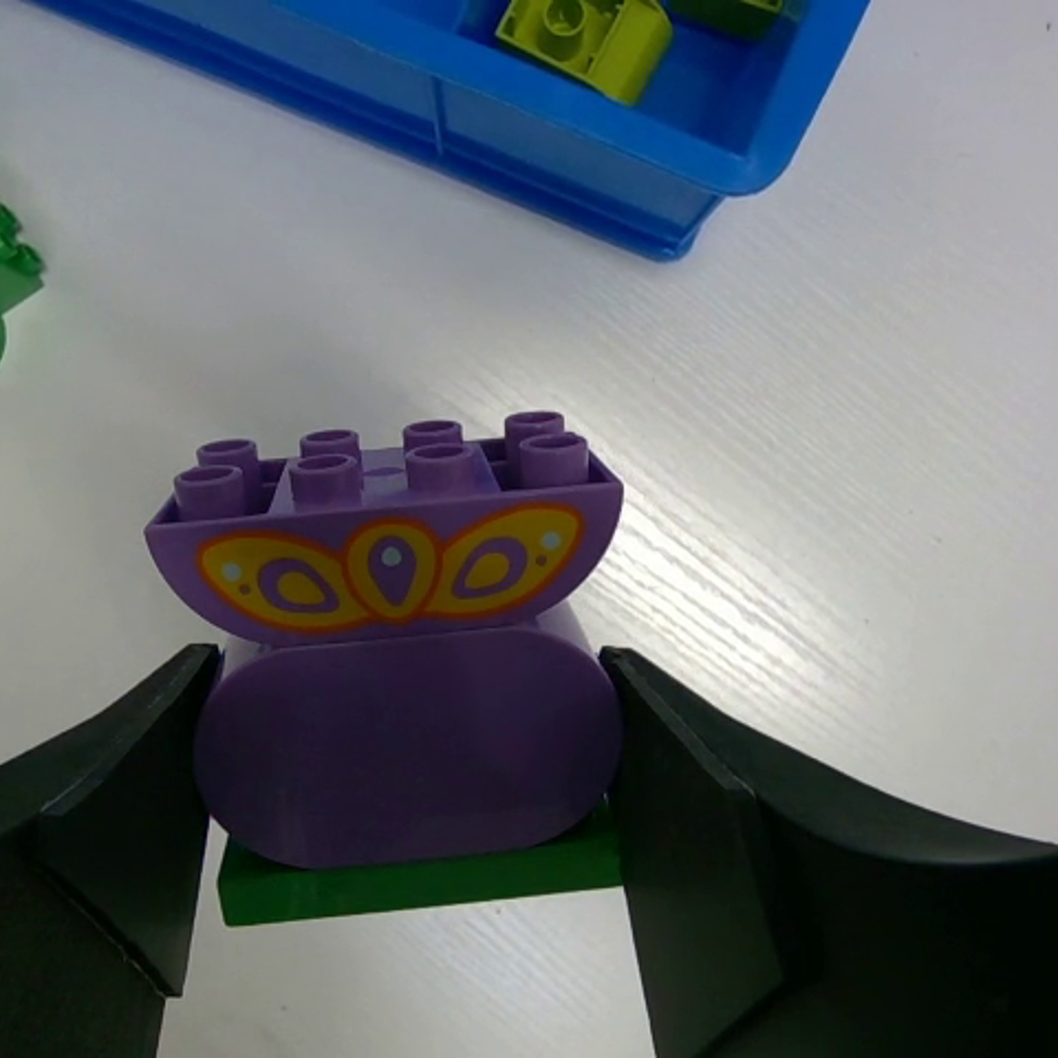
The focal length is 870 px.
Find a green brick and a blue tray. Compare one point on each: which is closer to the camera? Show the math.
Green brick: pixel (263, 893), depth ≈ 12.9 cm
Blue tray: pixel (660, 177), depth ≈ 22.6 cm
Compare the depths: 12.9 < 22.6
Answer: green brick
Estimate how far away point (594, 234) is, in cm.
28.4
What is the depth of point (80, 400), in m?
0.302
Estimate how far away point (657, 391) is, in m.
0.288
